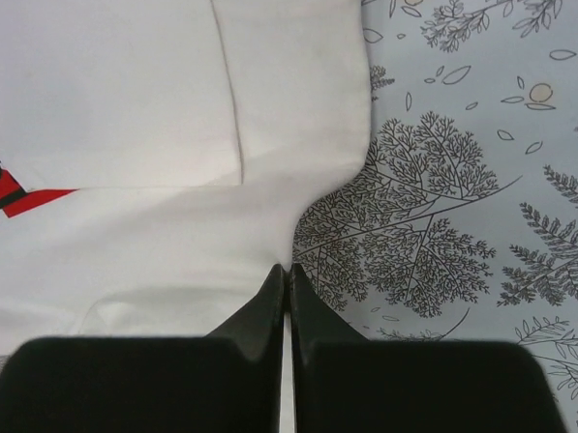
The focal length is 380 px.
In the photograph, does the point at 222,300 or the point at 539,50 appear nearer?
the point at 539,50

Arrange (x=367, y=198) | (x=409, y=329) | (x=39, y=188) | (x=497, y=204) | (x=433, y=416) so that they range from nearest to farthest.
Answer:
1. (x=433, y=416)
2. (x=497, y=204)
3. (x=367, y=198)
4. (x=409, y=329)
5. (x=39, y=188)

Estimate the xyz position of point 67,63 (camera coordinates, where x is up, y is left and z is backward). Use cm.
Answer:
(8.7, 12.5, -21.5)

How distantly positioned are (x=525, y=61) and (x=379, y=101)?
0.06 meters

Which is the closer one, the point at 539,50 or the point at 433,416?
the point at 433,416

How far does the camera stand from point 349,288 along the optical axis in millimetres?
213

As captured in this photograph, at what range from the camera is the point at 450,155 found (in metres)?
0.17

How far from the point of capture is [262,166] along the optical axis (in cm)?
19.8

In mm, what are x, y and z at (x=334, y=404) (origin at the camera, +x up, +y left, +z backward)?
(-15, -4, -30)

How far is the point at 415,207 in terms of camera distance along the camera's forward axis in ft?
0.59

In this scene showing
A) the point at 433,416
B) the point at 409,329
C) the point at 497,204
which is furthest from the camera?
the point at 409,329

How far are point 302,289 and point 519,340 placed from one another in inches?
5.58

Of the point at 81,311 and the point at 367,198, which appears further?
the point at 81,311

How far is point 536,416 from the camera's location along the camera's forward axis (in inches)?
1.15

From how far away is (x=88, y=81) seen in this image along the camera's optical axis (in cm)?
21.5

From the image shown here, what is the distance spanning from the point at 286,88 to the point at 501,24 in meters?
0.09

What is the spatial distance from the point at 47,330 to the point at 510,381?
13.39 inches

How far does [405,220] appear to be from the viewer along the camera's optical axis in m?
0.19

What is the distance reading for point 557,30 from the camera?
0.14 meters

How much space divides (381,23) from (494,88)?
5.2cm

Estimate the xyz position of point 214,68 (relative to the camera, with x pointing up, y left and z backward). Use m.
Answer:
(0.073, 0.037, -0.188)

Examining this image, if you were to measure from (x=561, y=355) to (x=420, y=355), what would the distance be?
0.666 ft

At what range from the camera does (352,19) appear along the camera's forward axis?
158mm
